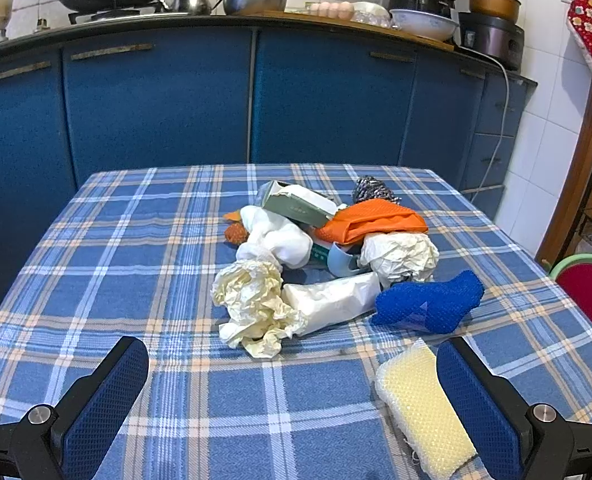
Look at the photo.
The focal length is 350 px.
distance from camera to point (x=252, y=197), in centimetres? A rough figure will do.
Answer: 42 centimetres
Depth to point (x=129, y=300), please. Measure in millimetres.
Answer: 257 millimetres
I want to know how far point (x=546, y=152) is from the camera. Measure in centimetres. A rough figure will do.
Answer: 116 centimetres
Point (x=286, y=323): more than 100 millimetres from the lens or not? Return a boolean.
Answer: true
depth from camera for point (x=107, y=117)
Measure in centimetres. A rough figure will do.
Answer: 55 centimetres
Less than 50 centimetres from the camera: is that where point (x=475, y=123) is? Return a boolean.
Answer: false
